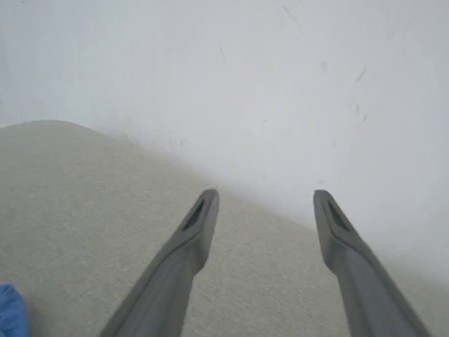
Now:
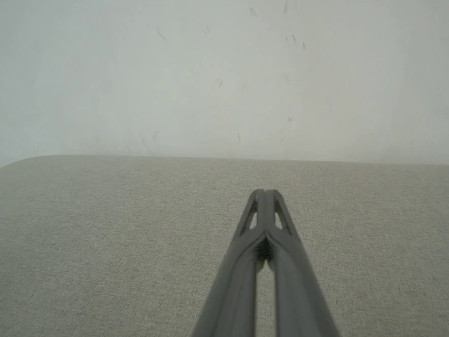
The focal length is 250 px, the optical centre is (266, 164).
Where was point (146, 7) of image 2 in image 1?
[216, 20]
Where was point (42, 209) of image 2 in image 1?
[38, 215]
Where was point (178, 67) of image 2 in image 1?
[227, 89]
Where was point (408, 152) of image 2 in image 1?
[434, 262]
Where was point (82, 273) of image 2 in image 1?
[45, 331]
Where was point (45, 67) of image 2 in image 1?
[101, 39]
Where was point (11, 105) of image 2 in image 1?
[60, 60]
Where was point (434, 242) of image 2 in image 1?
out of view
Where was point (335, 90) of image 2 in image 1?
[381, 174]
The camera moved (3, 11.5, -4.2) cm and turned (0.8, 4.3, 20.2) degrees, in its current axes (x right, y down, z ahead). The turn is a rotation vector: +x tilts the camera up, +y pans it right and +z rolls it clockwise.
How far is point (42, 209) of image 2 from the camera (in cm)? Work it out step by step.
Match in image 1: (38, 215)
Lens distortion: too large to triangulate
Estimated depth ≈ 34.1 cm
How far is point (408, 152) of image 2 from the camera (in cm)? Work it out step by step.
Match in image 1: (434, 262)
Lens distortion: small
Corrected for the turn = (434, 262) rotated by (-0.8, -4.3, -20.2) degrees = (431, 203)
Parallax in y = 203 - 152 = 51 px
Pixels from centre = 203 - 164 = 39 px
Depth = (focal length · move down - pixels from centre · move ahead) / parallax = (250 · 11.5 - 39 · (-4.2)) / 51 = (2875 - (-163.8)) / 51 = 3038.8 / 51 = 59.6 cm
